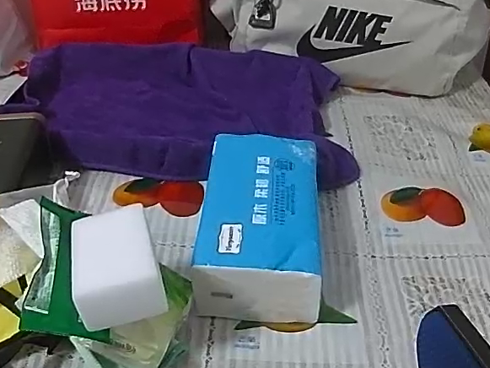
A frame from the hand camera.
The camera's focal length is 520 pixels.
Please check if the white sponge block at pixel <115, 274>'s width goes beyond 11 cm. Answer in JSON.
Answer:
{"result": false}
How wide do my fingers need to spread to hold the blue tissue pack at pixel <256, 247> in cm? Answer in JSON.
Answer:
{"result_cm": 8.4}
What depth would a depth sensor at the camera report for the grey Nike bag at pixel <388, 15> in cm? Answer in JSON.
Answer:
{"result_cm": 59.0}
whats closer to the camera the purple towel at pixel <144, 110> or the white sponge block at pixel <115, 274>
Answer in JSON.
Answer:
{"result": "white sponge block"}
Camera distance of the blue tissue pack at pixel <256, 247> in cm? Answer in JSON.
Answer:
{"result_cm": 34.3}
